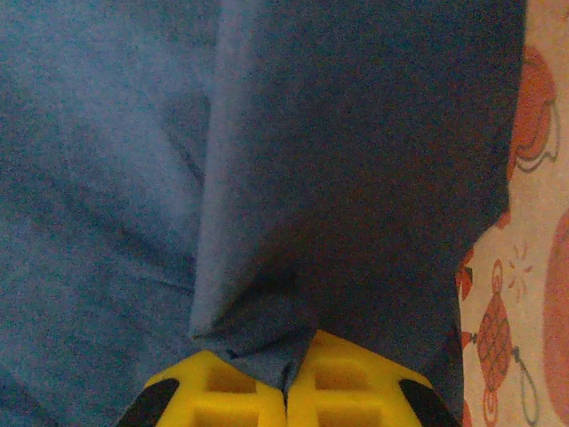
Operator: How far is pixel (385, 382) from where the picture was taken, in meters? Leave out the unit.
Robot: 0.062
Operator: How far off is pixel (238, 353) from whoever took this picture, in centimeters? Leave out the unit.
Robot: 7.2
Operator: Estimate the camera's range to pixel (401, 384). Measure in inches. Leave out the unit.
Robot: 2.4
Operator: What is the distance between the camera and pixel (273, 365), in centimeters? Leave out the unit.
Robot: 6.8
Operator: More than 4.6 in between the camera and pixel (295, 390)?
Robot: No.
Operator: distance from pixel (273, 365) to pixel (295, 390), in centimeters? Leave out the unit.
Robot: 0.8
